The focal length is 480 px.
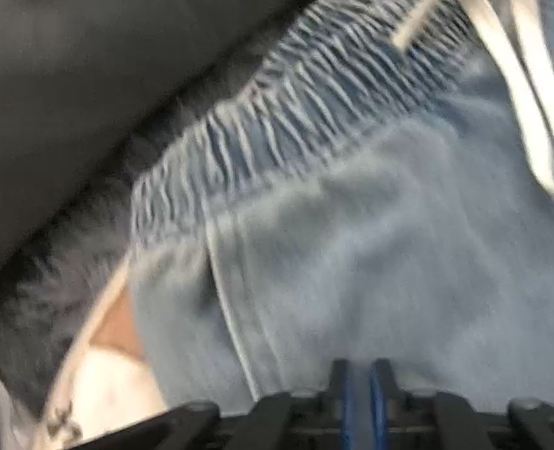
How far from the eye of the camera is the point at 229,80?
0.224 meters

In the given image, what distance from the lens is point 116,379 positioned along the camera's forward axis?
184mm

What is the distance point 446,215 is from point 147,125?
5.62 inches

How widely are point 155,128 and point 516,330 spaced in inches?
6.96

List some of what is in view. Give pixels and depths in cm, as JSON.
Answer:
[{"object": "drawstring", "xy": [544, 117], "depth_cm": 15.9}, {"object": "gathered elastic waistband", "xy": [334, 66], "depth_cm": 18.4}, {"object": "cushion", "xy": [73, 2], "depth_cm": 15.5}, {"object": "jeans", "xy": [551, 308], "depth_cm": 13.0}]

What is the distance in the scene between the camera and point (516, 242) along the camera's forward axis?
0.472 feet

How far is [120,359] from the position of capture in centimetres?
18.7

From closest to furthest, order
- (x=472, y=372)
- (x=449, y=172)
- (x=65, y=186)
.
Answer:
1. (x=472, y=372)
2. (x=449, y=172)
3. (x=65, y=186)

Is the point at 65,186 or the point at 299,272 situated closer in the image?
the point at 299,272

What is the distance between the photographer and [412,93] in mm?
176

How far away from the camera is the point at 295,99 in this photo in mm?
180

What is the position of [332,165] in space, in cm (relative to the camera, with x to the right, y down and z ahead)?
(1.9, -2.1, 16.4)

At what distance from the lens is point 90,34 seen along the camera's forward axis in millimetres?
165

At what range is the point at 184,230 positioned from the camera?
16.7 cm

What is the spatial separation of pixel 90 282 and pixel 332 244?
0.128 metres

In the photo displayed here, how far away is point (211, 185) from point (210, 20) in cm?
8.0

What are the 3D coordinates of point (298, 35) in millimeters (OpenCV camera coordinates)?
(8, -90, 210)
